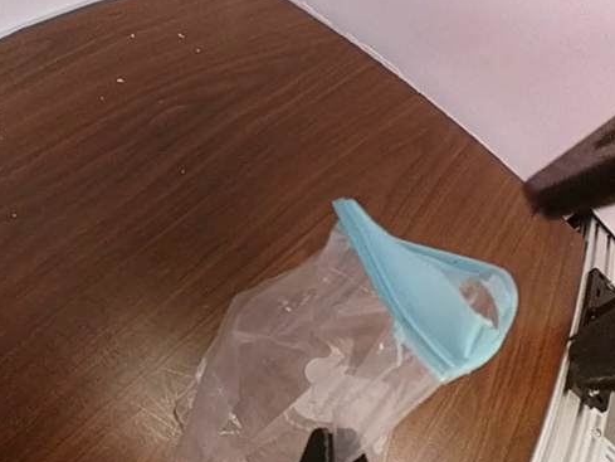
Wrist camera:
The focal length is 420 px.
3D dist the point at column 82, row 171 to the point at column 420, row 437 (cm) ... 35
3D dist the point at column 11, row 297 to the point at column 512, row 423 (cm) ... 42
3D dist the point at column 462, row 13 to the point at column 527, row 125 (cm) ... 18
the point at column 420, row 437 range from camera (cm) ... 29
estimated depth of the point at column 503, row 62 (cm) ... 50
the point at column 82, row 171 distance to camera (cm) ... 32
